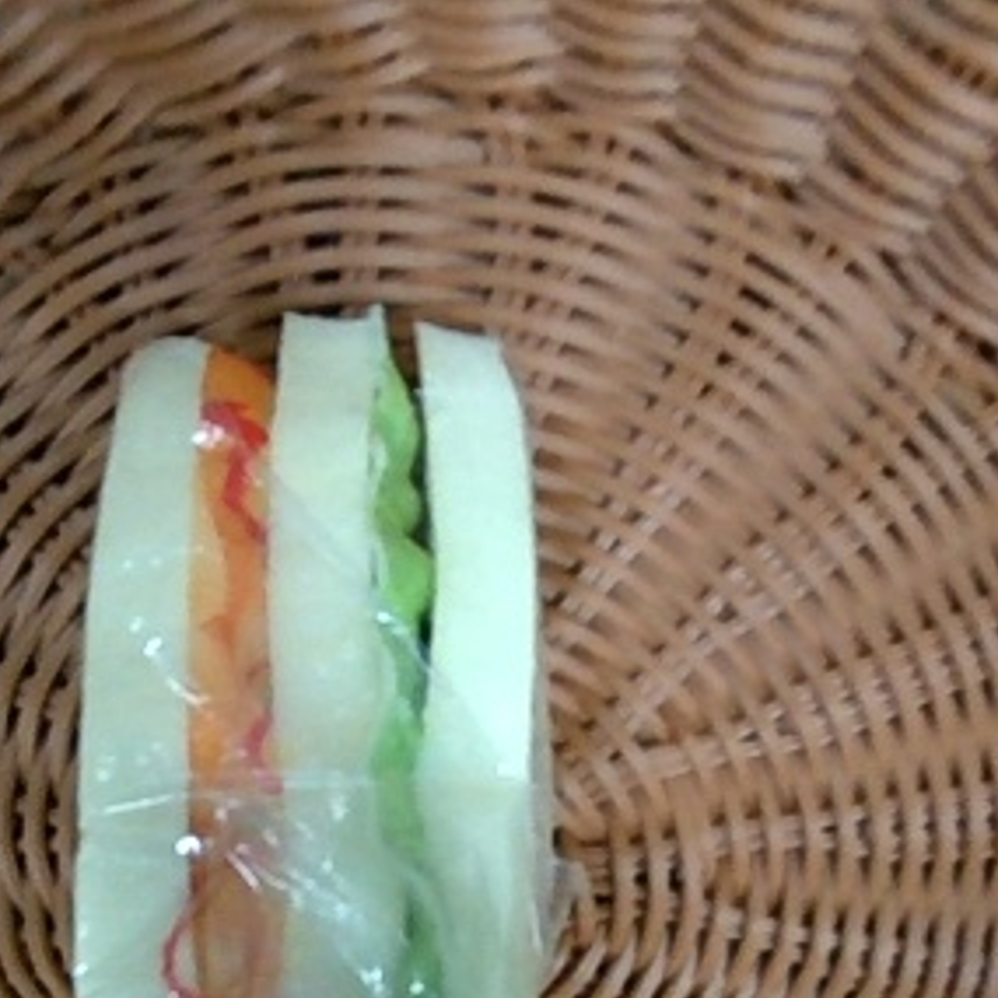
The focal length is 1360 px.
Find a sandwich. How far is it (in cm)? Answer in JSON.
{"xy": [313, 898], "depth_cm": 12.8}
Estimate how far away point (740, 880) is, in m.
0.206
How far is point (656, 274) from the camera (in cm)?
18.8
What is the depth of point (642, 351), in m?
0.190
